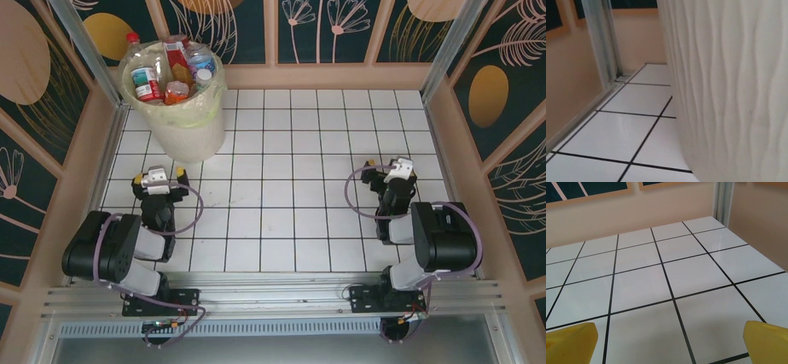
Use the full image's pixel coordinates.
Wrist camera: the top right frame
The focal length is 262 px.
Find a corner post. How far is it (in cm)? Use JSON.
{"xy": [597, 20], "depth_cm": 49.5}
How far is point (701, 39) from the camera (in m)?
0.17
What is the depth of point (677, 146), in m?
0.31
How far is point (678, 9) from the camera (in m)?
0.17
